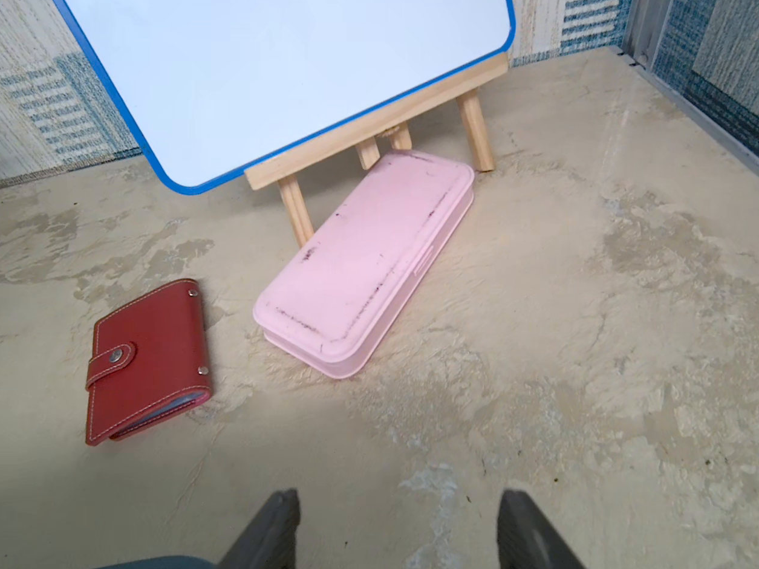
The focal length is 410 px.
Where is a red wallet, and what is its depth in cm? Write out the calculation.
Pixel: (147, 358)
Edges: (87, 367), (209, 354)
Apparent size = sqrt((209 - 87)^2 + (367 - 354)^2) = 123 px
Real size ≈ 8.6 cm
Distance = focal length * real size / apparent size = 410 * 8.6 / 123 = 28.7 cm
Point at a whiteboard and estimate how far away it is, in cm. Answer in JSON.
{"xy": [263, 38], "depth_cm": 27.5}
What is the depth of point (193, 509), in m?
0.242
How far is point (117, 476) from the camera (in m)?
0.261
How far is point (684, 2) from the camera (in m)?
0.466
